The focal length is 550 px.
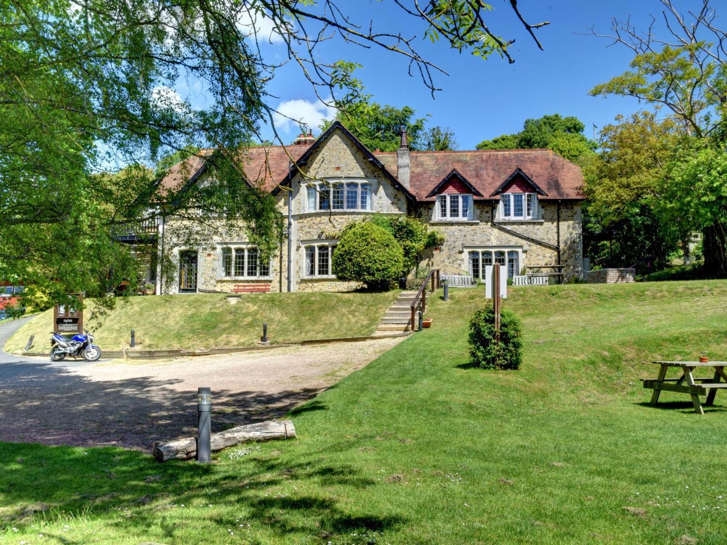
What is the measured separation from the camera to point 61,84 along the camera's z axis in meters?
9.12

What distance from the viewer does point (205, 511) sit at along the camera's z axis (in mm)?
5348

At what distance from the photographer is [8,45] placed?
27.1 feet

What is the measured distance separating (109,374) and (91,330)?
10.0 metres

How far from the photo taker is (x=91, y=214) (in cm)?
969

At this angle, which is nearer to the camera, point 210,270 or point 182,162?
point 182,162

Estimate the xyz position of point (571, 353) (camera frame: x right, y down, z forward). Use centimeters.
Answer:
(569, 222, 1495)

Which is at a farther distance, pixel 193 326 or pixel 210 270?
pixel 210 270

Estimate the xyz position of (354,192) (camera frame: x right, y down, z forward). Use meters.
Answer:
(-0.51, -4.57, 31.39)

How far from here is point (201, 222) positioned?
11883 mm

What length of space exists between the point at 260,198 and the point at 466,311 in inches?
560

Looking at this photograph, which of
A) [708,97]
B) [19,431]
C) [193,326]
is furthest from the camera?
[708,97]

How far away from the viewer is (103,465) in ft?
24.3

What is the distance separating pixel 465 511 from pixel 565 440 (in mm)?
3387

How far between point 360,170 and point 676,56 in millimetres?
18996

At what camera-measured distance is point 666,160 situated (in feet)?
101

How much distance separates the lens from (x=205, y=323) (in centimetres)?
2580

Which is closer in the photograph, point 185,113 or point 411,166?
point 185,113

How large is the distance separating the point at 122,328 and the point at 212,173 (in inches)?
710

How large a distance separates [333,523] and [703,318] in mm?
17537

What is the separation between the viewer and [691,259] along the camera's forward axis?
4022 cm

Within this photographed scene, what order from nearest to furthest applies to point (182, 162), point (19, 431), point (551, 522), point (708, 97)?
1. point (551, 522)
2. point (19, 431)
3. point (182, 162)
4. point (708, 97)

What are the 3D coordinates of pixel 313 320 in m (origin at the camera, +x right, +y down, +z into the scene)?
(-2.27, 2.19, 24.86)
